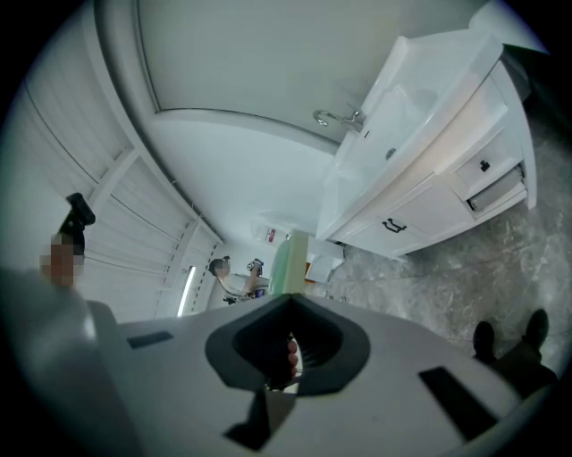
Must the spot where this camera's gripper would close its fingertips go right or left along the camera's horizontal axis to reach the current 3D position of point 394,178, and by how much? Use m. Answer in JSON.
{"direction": "right", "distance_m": 0.310}

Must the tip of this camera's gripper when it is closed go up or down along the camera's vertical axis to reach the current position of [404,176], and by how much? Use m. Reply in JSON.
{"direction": "up", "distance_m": 0.201}

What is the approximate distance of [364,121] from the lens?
1.705ft

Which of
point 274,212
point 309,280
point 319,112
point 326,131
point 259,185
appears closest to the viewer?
point 319,112

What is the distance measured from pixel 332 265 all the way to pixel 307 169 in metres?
1.541

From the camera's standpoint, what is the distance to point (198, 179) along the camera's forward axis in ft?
4.866

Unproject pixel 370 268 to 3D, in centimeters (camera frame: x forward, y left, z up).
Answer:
(123.6, -84.6, -41.9)

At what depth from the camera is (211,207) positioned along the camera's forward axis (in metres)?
2.179

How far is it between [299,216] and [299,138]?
955mm

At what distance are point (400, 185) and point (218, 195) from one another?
1920 mm

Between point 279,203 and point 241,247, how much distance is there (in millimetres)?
3110

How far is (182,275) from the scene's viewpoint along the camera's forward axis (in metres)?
2.734

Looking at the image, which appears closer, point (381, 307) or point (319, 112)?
point (319, 112)

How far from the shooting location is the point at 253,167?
1096 mm

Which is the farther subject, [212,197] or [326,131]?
[212,197]

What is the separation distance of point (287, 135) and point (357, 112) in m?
0.469

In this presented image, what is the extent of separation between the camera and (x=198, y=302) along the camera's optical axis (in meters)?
3.662

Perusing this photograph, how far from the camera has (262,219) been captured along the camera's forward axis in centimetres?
198.6

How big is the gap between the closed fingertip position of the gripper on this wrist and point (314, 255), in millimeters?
1813

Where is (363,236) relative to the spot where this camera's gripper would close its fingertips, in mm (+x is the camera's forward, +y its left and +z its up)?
(590, -426, 1)

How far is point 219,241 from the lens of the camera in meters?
3.964

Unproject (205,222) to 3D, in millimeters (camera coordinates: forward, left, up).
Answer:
(2863, 1941, 116)

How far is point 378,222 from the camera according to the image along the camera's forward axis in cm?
54.8

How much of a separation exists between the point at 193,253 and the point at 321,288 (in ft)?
10.354

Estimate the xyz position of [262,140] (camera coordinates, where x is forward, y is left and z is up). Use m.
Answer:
(0.835, 0.180, 0.607)

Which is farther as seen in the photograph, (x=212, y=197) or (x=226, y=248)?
(x=226, y=248)

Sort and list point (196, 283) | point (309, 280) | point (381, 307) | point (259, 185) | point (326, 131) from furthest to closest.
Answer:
1. point (196, 283)
2. point (309, 280)
3. point (259, 185)
4. point (381, 307)
5. point (326, 131)
